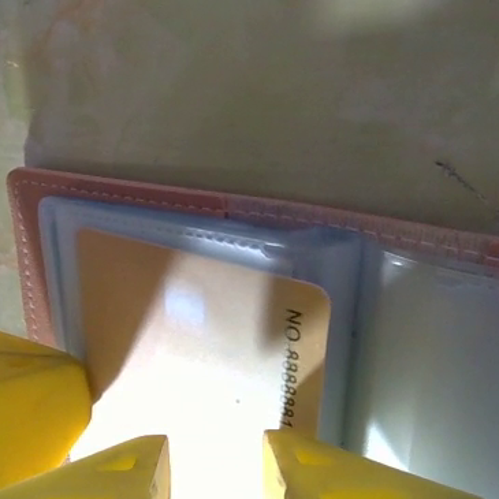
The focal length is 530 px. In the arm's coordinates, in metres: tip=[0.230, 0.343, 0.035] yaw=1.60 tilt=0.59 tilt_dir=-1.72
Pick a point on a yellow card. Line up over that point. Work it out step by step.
Yellow card: pixel (189, 331)
Spot straight below the gripper: (235, 437)
Error right in the image ≈ -0.009 m
Error up in the image ≈ 0.019 m
Image right, in the arm's axes = (cos(yaw), sin(yaw)) = (cos(1.60), sin(1.60)) = (-0.029, 1.000)
Image up, in the arm's axes = (-sin(yaw), cos(yaw)) = (-1.000, -0.029)
Move = error right * image right + error up * image up = -0.009 * (-0.029, 1.000) + 0.019 * (-1.000, -0.029) = (-0.019, -0.010) m
New position = tip + move = (0.230, 0.343) + (-0.019, -0.010) = (0.211, 0.333) m
Distance to move = sqrt((-0.019)^2 + (-0.010)^2) = 0.021 m
Lined up before moving (within 0.02 m)? 0.021 >= 0.02, so no
